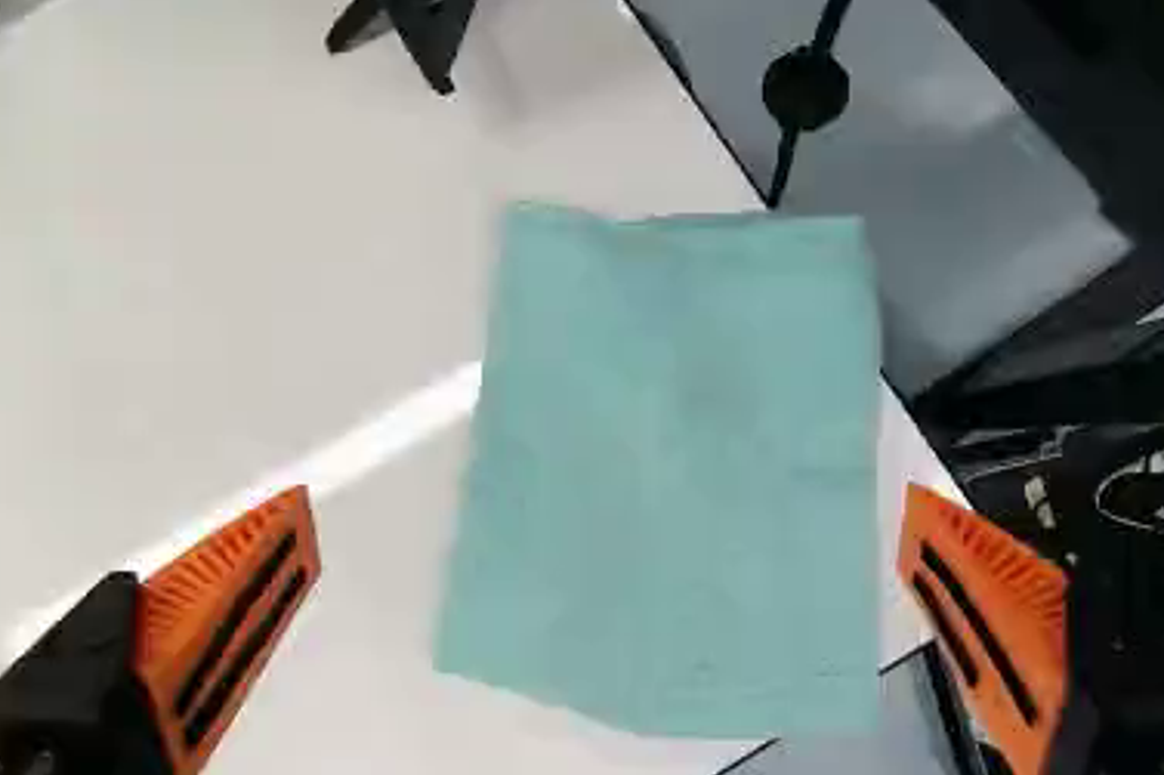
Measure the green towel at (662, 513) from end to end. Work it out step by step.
Real size ~ 24.1 cm
Edges: (653, 734), (674, 222)
Size in the image = sqrt((674 - 653)**2 + (734 - 222)**2) = 512 px
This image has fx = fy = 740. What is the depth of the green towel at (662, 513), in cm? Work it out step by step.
Distance = focal length * real size / size in the image = 740 * 24.1 / 512 = 34.8 cm
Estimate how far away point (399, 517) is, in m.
0.37
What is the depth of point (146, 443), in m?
0.38
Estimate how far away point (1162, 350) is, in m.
0.59
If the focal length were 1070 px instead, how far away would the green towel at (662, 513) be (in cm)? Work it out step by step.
Distance = focal length * real size / size in the image = 1070 * 24.1 / 512 = 50.4 cm
